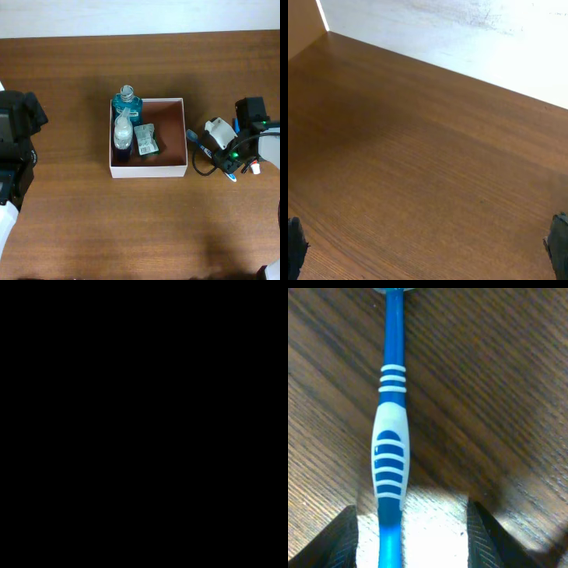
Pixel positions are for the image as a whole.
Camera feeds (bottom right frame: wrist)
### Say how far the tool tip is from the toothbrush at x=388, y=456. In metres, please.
0.028 m.

